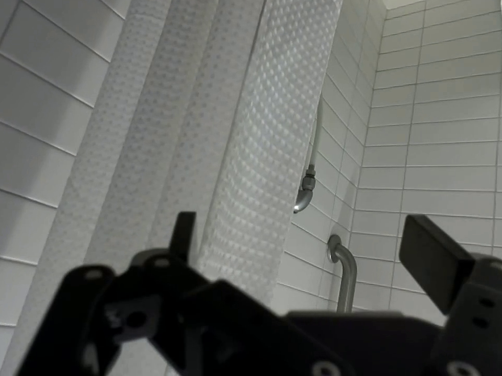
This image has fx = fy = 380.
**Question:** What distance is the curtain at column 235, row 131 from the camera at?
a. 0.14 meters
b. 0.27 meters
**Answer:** b. 0.27 meters

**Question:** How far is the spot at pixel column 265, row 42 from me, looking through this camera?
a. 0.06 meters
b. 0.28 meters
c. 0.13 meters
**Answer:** b. 0.28 meters

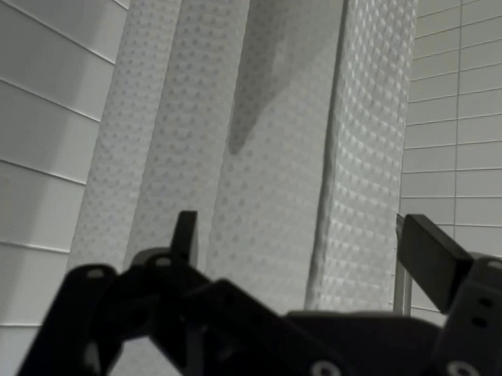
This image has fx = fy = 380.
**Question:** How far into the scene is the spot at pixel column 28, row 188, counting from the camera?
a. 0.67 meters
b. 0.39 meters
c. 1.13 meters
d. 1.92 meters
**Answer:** b. 0.39 meters

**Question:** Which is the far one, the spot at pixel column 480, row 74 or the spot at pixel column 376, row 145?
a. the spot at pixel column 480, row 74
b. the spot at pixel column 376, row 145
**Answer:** a. the spot at pixel column 480, row 74

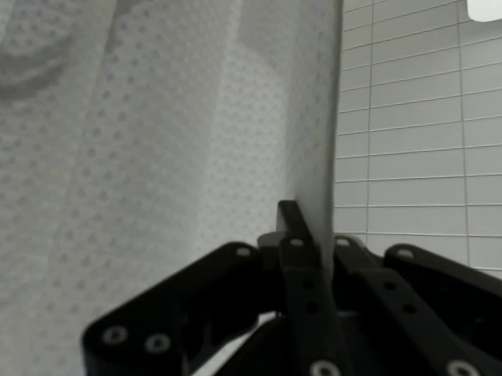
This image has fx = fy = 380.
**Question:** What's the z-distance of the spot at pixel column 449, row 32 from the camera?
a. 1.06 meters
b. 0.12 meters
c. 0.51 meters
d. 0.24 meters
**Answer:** a. 1.06 meters

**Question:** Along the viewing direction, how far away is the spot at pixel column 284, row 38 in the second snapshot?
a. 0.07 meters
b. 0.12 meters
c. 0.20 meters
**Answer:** c. 0.20 meters

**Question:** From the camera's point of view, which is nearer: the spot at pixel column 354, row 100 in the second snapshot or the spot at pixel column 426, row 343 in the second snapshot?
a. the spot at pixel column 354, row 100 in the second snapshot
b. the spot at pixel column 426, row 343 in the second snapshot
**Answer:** b. the spot at pixel column 426, row 343 in the second snapshot

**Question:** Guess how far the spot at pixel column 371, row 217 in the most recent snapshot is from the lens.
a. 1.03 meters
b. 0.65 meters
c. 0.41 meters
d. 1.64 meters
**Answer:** a. 1.03 meters

